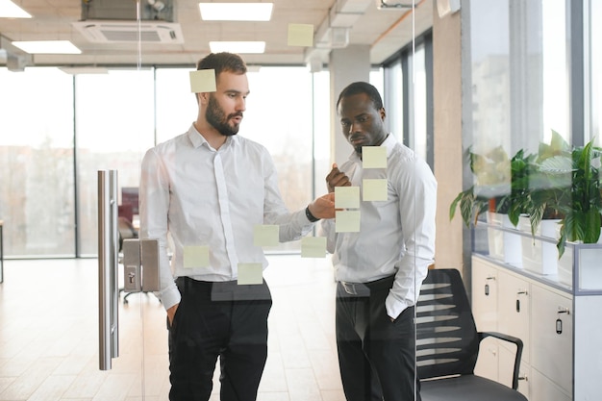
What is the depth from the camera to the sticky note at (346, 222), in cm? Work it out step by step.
Opposite edges: (335, 220), (360, 220)
Actual span across the view ≈ 9.7 cm
Span in pixels = 360 - 335 = 25 px
Focal length ≈ 670 px
Distance = focal length · actual span / span in pixels = 670 · 9.7 / 25 = 260.0 cm
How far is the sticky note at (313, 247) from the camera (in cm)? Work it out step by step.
Opposite edges: (300, 246), (326, 246)
Actual span across the view ≈ 9.8 cm
Span in pixels = 326 - 300 = 26 px
Distance = focal length · actual span / span in pixels = 670 · 9.8 / 26 = 252.5 cm
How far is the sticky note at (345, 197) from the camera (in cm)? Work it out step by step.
Opposite edges: (334, 197), (359, 197)
Actual span across the view ≈ 9.8 cm
Span in pixels = 359 - 334 = 25 px
Distance = focal length · actual span / span in pixels = 670 · 9.8 / 25 = 262.6 cm
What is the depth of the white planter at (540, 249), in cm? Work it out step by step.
Opposite edges: (543, 219), (543, 275)
Actual span across the view ≈ 25.3 cm
Span in pixels = 275 - 219 = 56 px
Distance = focal length · actual span / span in pixels = 670 · 25.3 / 56 = 302.7 cm
